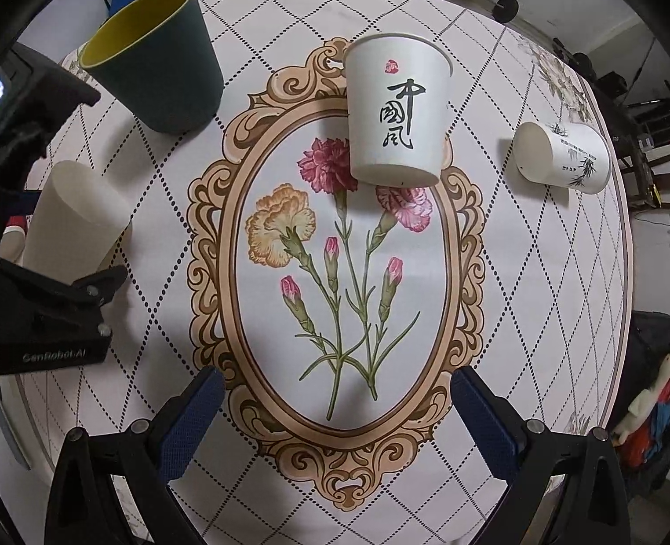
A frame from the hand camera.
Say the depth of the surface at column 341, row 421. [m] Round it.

About 0.18 m

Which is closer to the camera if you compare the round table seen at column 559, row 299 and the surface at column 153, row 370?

The surface at column 153, row 370

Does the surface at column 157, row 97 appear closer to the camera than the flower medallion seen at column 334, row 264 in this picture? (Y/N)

Y

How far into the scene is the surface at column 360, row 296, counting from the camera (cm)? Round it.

About 18 cm

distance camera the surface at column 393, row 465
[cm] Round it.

About 18 cm

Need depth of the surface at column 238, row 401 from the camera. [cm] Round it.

About 17 cm

